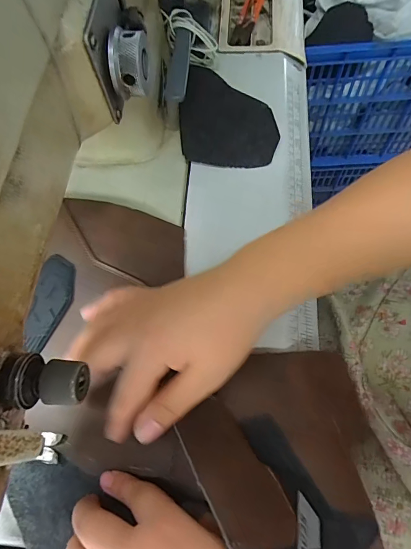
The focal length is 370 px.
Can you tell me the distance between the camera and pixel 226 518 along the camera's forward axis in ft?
0.653

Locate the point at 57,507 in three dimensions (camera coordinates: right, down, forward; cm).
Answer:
(-10.3, 16.2, 25.4)

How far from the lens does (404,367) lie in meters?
0.396

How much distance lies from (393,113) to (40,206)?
0.759m

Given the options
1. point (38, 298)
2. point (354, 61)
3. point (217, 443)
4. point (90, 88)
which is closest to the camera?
point (90, 88)

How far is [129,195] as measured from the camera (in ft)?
1.158

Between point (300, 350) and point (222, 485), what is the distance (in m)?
0.124

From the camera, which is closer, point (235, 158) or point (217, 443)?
point (217, 443)

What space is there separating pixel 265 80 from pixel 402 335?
1.032 feet

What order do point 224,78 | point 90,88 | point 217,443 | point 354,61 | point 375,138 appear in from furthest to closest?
point 375,138 → point 354,61 → point 224,78 → point 217,443 → point 90,88

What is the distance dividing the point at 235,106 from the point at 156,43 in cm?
9.9

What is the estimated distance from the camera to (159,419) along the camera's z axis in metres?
0.229

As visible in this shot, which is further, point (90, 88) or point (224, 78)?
point (224, 78)

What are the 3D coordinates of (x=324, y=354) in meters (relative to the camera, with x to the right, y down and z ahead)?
(0.094, 0.064, 0.290)

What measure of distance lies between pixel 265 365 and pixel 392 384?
207mm

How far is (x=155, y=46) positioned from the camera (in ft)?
1.181

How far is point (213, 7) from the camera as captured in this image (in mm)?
437

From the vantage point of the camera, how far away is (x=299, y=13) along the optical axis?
43.8 cm

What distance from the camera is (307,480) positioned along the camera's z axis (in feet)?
0.831

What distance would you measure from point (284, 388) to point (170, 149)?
24.9 centimetres

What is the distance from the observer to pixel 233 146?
360 millimetres

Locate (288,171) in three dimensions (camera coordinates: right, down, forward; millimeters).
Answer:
(81, -101, 358)

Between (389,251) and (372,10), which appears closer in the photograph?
(389,251)
